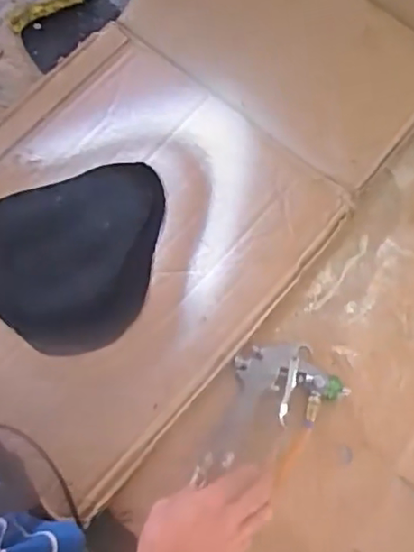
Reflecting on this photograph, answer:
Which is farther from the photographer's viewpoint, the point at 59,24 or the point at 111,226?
the point at 59,24

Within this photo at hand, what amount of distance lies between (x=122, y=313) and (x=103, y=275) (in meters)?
0.061

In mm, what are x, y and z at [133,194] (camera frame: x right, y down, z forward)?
(-100, -112, 798)

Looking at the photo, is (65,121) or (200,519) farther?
(65,121)

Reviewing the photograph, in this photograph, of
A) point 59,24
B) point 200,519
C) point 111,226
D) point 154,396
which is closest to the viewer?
point 200,519

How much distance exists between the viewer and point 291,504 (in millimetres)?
655

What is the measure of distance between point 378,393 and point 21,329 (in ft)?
1.516

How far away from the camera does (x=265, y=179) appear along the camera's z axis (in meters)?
0.790

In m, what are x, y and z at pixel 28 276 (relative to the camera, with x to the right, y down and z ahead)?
(-0.235, 0.001, 0.773)

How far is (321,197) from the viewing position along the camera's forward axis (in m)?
0.771

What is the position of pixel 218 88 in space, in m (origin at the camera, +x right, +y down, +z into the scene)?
(0.019, -0.274, 0.842)

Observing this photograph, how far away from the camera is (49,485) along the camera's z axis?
27.12 inches

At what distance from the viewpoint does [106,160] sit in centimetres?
82.0

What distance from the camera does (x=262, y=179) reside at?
0.791 m

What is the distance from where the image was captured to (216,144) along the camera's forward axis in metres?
0.808

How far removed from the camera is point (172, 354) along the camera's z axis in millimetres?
719

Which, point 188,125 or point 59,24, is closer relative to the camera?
point 188,125

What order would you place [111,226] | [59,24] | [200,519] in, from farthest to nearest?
[59,24], [111,226], [200,519]

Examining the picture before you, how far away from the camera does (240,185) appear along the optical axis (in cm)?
79.1

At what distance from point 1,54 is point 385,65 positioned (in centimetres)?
57.5

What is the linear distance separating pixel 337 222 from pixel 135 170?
0.291m

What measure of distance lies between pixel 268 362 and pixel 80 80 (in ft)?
1.650

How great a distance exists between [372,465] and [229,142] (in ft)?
1.542
